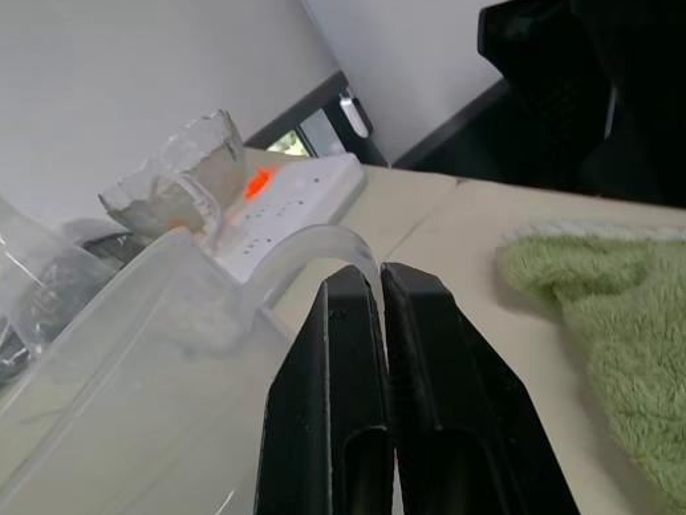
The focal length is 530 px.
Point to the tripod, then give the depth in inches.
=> There isn't a tripod in this view.
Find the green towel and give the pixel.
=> <646, 335>
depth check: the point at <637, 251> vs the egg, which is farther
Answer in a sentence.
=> I can't find the egg in this picture.
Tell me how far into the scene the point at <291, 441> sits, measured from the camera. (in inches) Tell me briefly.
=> Depth: 2.4 inches.
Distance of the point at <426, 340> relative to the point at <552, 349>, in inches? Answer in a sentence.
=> My estimate is 6.4 inches.
